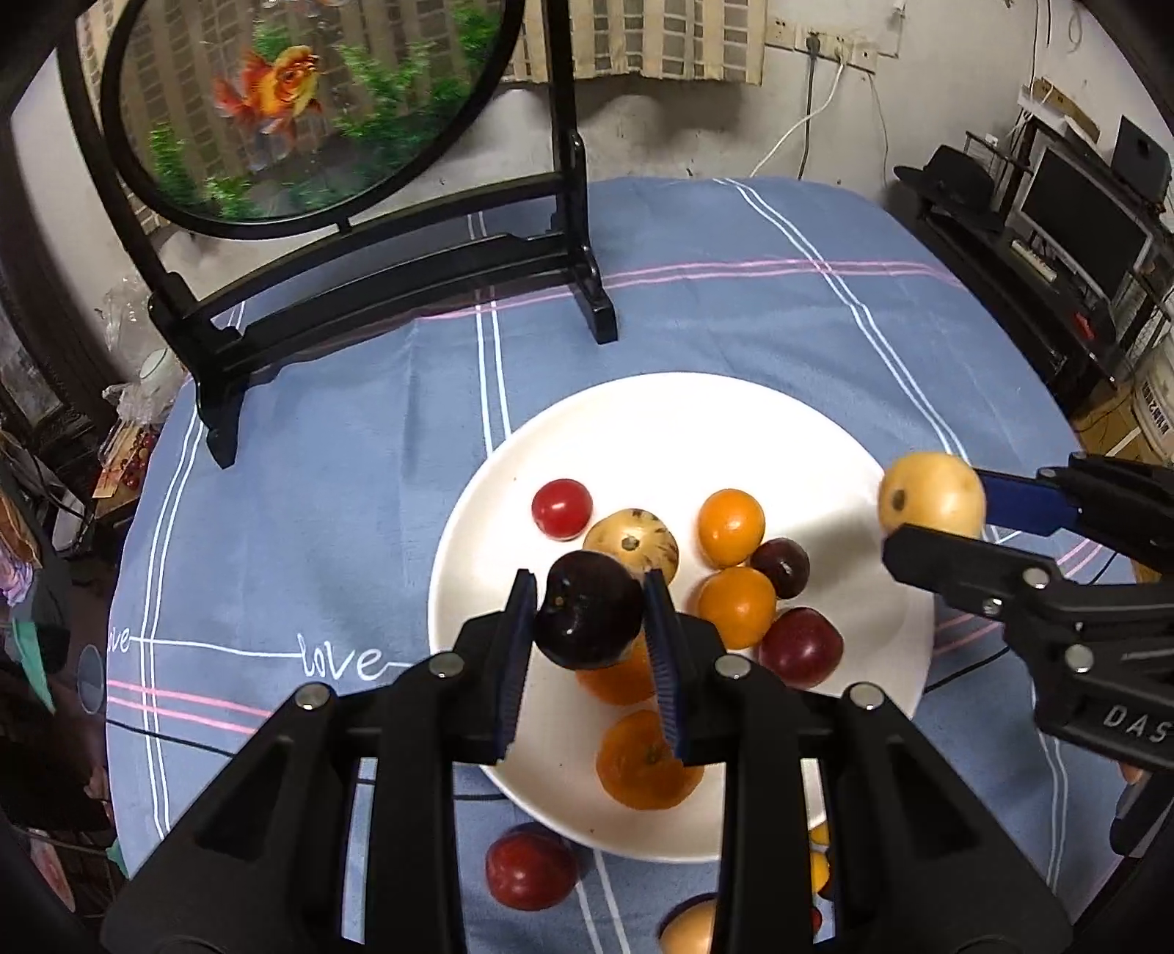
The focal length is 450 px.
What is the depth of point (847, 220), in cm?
40.5
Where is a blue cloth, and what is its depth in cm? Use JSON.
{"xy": [275, 571], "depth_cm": 23.4}
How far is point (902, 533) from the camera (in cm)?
10.0
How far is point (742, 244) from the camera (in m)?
0.371
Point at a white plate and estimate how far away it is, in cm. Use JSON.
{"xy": [654, 442], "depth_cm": 25.8}
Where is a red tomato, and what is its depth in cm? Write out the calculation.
Location: (560, 508)
Edge pixels: (548, 536), (575, 481)
Apparent span = √((575 − 548)² + (536 − 481)²) = 61 px
True span ≈ 3.1 cm
Depth = focal length × true span ÷ apparent span = 450 × 3.1 ÷ 61 = 22.9 cm
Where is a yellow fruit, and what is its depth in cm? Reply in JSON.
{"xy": [927, 488], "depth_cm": 9.9}
